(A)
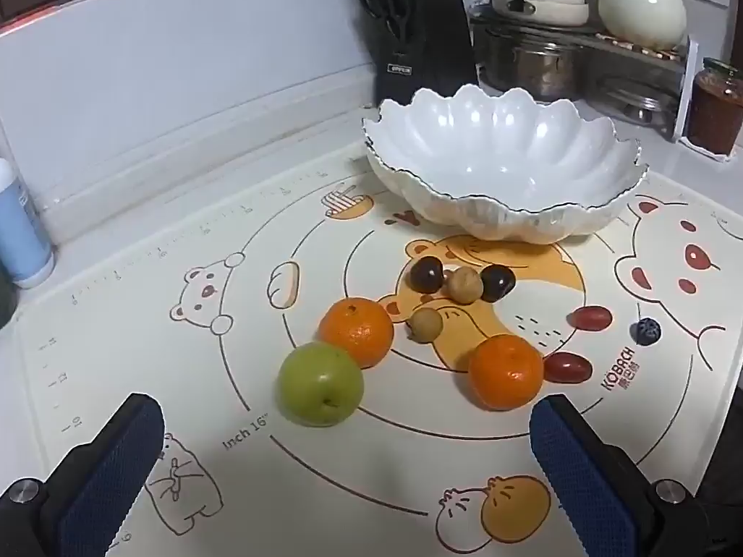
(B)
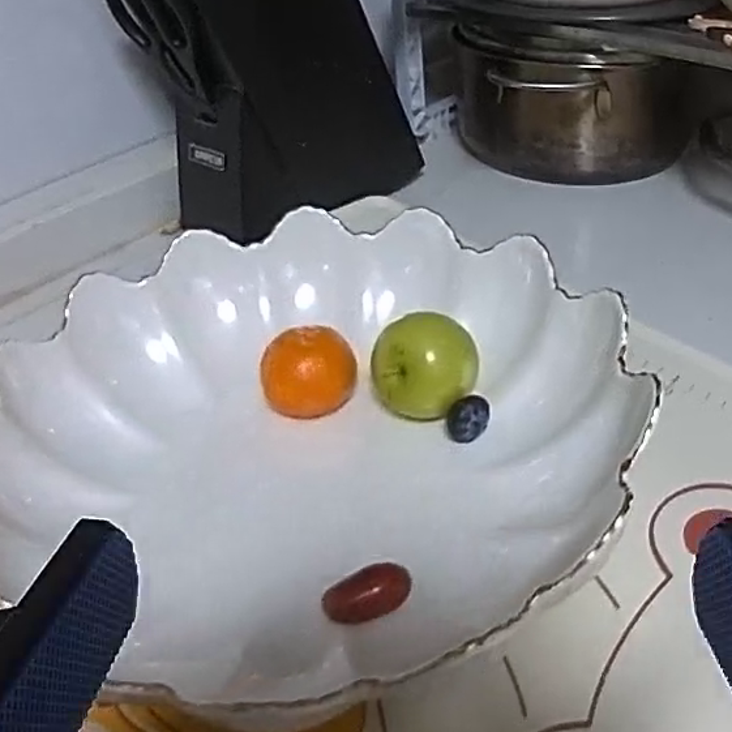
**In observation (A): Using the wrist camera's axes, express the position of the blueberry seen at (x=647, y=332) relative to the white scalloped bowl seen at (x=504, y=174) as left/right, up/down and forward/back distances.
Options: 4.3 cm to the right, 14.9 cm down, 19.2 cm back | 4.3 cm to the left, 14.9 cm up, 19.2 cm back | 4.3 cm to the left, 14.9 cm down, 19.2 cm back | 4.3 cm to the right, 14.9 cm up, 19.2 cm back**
4.3 cm to the right, 14.9 cm down, 19.2 cm back

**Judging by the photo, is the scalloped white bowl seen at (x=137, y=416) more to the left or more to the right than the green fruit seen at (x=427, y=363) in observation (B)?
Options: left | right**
left

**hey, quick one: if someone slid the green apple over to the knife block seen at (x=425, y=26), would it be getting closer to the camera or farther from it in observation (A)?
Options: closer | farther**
farther

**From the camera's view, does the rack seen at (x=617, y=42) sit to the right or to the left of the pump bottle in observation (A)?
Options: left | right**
right

